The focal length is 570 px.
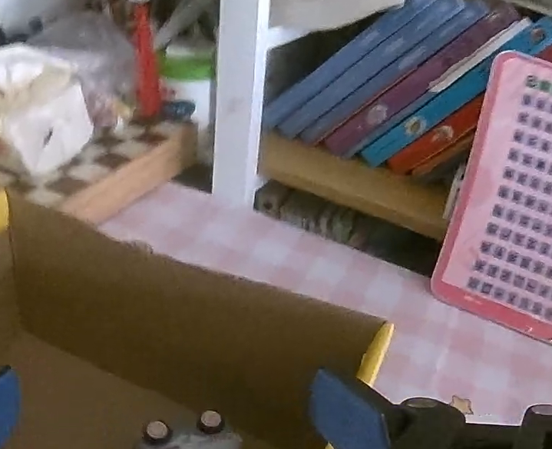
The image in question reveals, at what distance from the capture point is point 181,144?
59.7 cm

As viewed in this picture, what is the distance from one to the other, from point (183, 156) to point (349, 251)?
21.0 centimetres

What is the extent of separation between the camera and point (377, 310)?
45.7 cm

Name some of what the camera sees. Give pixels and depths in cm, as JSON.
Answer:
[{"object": "worktop", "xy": [451, 333], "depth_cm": 44.6}]

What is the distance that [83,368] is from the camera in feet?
1.184

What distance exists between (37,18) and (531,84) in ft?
2.179

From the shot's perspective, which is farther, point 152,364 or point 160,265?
point 152,364

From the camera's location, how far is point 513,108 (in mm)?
446

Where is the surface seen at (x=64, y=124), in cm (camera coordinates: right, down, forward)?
(-18.6, -9.0, 48.2)

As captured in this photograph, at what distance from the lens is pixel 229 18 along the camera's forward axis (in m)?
0.485

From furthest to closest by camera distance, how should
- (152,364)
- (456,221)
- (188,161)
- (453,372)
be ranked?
(188,161) → (456,221) → (453,372) → (152,364)

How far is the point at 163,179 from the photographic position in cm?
58.5

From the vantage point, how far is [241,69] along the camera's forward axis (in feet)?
1.656

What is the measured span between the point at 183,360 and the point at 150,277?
0.057 metres

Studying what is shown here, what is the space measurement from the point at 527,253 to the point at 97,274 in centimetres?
34.1

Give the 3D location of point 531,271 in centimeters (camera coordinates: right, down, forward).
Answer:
(21.7, 3.7, 44.8)

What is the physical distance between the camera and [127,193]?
1.744 ft

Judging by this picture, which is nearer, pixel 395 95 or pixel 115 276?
pixel 115 276
